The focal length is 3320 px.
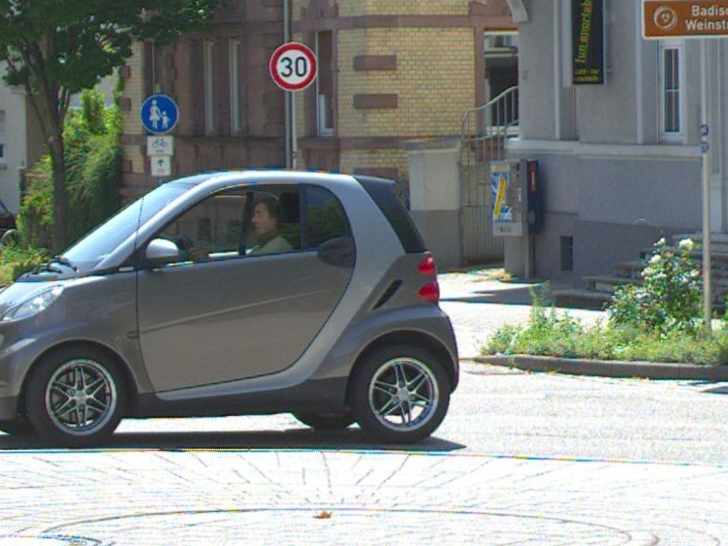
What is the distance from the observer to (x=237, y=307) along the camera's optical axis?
18.5 m

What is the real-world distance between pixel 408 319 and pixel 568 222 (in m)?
26.5

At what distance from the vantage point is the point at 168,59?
2415 inches

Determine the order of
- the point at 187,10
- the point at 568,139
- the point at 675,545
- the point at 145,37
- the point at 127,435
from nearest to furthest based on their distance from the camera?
the point at 675,545 → the point at 127,435 → the point at 568,139 → the point at 145,37 → the point at 187,10

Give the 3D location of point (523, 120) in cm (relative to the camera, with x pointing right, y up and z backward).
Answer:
(254, 241, -5283)

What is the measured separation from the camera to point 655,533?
1344cm

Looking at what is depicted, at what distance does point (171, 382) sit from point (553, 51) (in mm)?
27867

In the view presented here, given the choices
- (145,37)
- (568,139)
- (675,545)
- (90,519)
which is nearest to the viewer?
(675,545)

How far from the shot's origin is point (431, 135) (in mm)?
52072

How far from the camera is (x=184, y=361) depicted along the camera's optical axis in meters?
18.6

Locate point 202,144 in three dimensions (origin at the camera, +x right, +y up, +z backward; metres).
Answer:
(-2.49, 1.97, -51.41)

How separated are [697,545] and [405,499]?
2311 mm

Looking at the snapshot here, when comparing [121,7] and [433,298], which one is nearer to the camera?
[433,298]

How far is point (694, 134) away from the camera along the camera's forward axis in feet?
133

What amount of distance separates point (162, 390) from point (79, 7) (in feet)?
118

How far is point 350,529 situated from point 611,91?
1125 inches

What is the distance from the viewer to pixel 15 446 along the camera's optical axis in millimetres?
18483

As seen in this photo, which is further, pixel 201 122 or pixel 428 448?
pixel 201 122

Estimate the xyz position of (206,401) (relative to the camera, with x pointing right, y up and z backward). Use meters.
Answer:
(-0.87, -0.71, -18.51)

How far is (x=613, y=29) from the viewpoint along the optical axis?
134 ft

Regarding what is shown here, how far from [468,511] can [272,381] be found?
13.9 feet

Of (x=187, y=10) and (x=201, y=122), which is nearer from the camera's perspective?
(x=201, y=122)

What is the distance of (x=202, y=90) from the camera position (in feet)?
169
